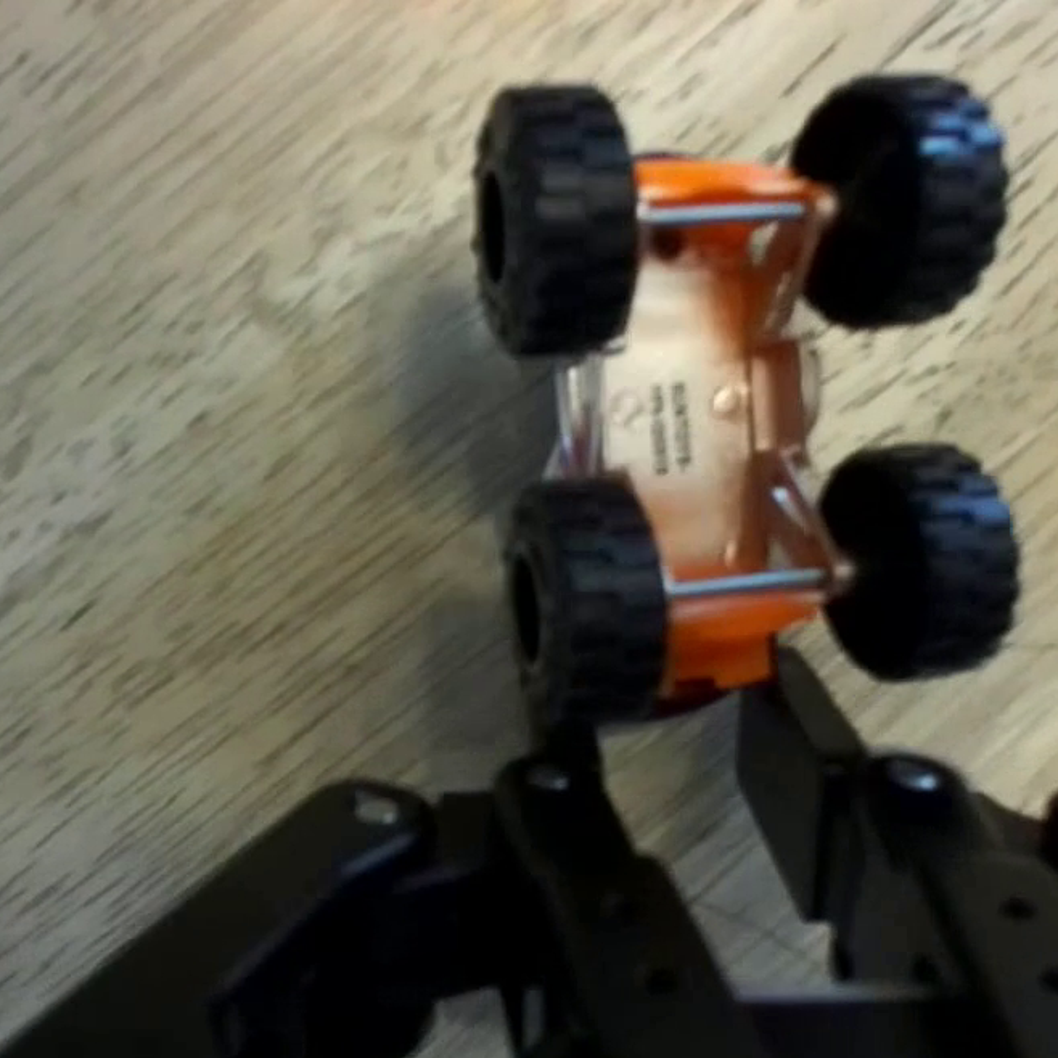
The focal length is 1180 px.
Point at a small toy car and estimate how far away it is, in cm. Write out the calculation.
Position in the image: (761, 552)
Edges: (739, 163), (755, 682)
Apparent size = sqrt((755 - 739)^2 + (682 - 163)^2) = 519 px
Actual size: about 5.9 cm
Distance = focal length * actual size / apparent size = 1180 * 5.9 / 519 = 13.4 cm
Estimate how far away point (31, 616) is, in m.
0.165
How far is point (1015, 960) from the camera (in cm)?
9.1
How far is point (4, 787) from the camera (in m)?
0.169
